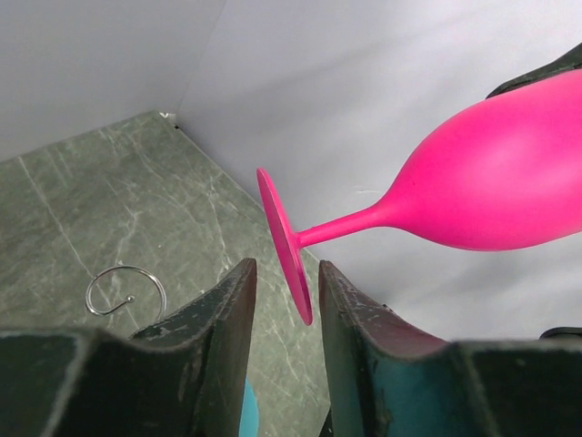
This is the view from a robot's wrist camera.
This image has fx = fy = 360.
**Question:** Which is nearer to the camera, would you say: pixel (x=472, y=112) or pixel (x=319, y=81)?
**Answer:** Pixel (x=472, y=112) is closer to the camera.

**Question:** What's the depth of pixel (x=318, y=110) in this frame? Roughly is fine.
**Answer:** The depth is 73 cm.

**Question:** quick q: pixel (x=187, y=318) farther from cam than pixel (x=273, y=381)? Reply YES or NO.
**Answer:** NO.

